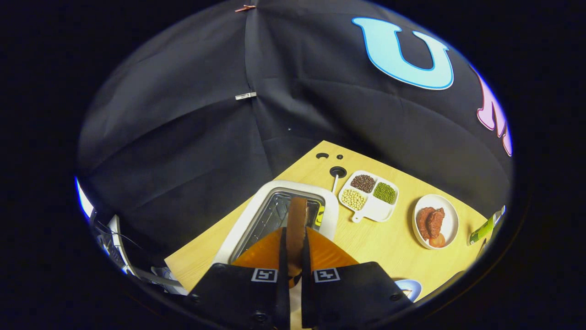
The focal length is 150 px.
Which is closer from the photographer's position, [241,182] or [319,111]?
[319,111]

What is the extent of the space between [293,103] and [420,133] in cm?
55.3

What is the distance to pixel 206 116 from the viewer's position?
1.626 feet

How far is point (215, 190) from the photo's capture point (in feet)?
2.21

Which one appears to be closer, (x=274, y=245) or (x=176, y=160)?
(x=274, y=245)

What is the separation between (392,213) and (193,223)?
85.5cm

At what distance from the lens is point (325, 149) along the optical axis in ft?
1.86

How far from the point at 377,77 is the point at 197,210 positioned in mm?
976

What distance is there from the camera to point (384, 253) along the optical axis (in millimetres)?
243

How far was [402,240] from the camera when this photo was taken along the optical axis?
256mm

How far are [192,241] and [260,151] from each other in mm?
628

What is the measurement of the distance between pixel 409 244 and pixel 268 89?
850 millimetres

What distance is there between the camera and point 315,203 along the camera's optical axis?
195 mm

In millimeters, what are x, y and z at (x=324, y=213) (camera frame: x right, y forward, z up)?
(34, 174, -60)

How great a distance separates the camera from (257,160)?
0.82 meters

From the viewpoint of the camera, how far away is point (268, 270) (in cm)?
6.5

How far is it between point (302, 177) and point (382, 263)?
0.36 metres

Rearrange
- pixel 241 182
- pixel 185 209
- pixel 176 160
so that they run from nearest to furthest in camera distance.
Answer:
pixel 176 160, pixel 185 209, pixel 241 182

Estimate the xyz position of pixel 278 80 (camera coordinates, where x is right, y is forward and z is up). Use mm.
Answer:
(-86, 561, 471)

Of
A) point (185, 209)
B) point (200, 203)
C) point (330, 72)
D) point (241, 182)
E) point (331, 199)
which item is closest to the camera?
point (331, 199)

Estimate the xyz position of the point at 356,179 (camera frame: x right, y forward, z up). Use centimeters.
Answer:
(17.3, 41.0, -2.8)

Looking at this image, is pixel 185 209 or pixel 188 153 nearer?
pixel 188 153

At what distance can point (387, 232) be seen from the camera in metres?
0.28
